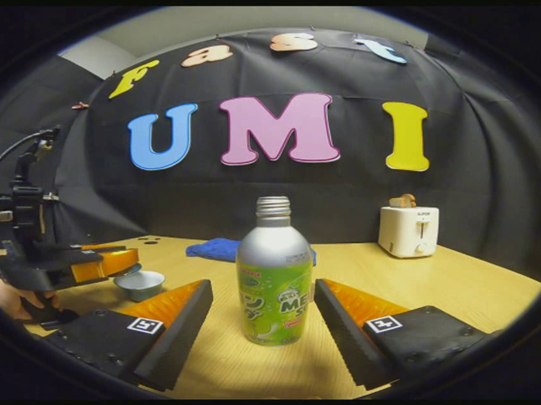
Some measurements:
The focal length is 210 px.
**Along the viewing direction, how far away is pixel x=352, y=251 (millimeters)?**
~560 mm

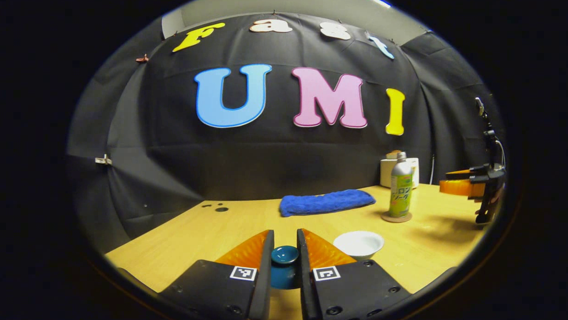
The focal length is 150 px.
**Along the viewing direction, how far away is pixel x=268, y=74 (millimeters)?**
~535 mm

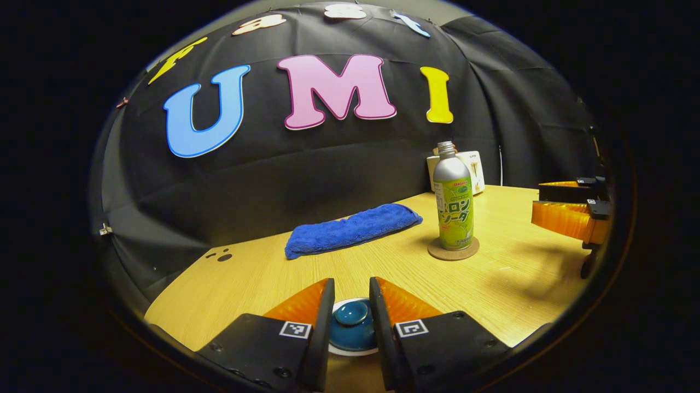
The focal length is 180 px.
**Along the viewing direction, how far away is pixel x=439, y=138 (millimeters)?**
~574 mm

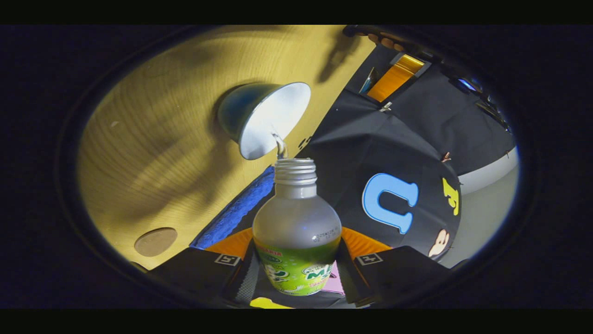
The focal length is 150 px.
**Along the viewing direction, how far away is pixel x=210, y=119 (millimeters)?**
~130 mm

